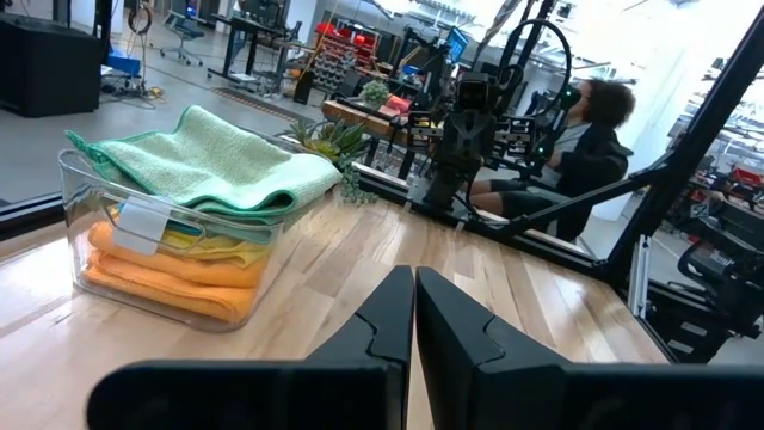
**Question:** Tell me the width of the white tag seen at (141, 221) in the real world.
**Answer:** 3.4 cm.

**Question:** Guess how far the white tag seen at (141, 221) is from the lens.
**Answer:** 28.4 cm.

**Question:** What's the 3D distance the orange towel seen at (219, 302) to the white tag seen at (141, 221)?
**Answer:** 8.6 cm.

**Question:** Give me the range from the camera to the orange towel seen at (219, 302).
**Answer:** 31.6 cm.

